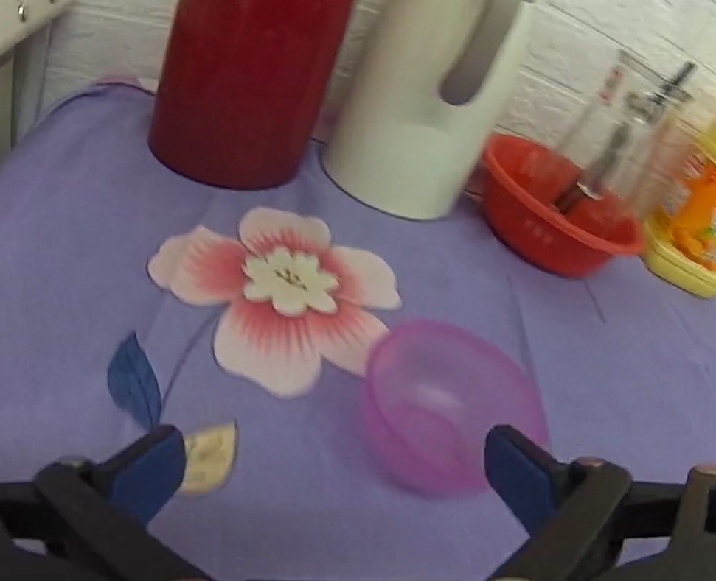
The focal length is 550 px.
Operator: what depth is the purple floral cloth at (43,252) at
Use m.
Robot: 0.29 m
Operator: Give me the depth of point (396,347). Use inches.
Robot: 11 in
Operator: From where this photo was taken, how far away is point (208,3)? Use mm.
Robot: 334 mm
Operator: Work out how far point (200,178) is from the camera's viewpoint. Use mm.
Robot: 404 mm
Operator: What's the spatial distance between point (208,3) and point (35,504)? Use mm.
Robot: 351 mm
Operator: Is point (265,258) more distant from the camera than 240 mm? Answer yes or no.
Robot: yes
